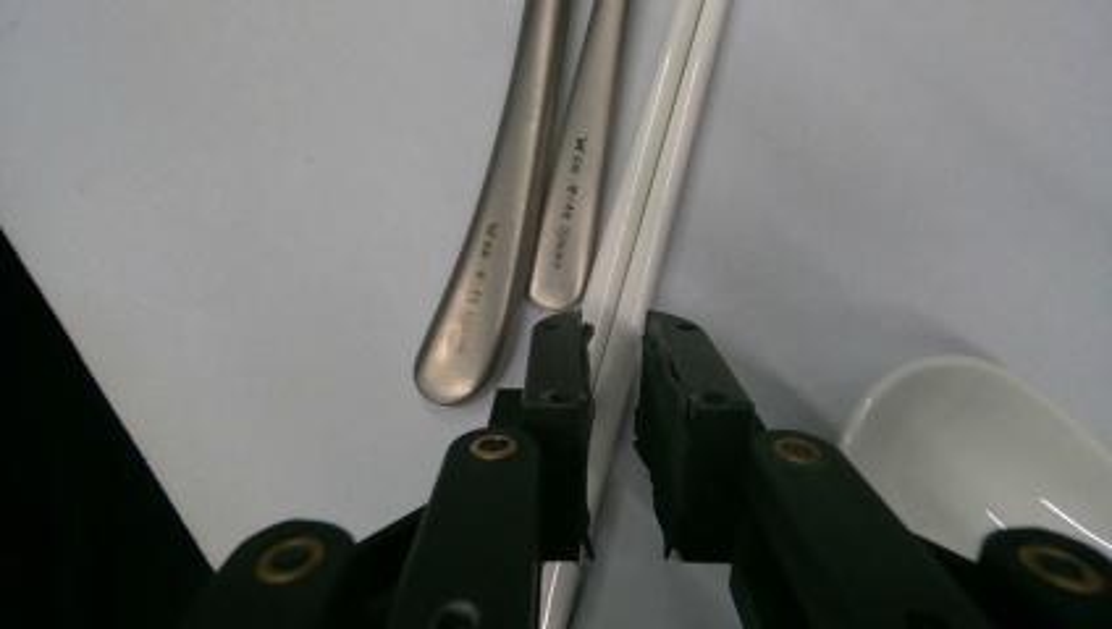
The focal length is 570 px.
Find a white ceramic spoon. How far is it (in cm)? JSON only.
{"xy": [974, 446], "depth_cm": 10.6}
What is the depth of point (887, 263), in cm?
11.5
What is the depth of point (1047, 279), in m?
0.110
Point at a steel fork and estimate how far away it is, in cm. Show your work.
Location: (578, 184)
Edge pixels: (558, 149), (605, 158)
Span in the image = √((605 − 558)² + (158 − 149)²) = 48 px
True span ≈ 1.1 cm
Depth = focal length × true span / span in the image = 570 × 1.1 / 48 = 13.1 cm
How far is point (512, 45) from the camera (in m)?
0.138
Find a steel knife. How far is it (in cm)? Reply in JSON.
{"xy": [507, 221], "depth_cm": 12.5}
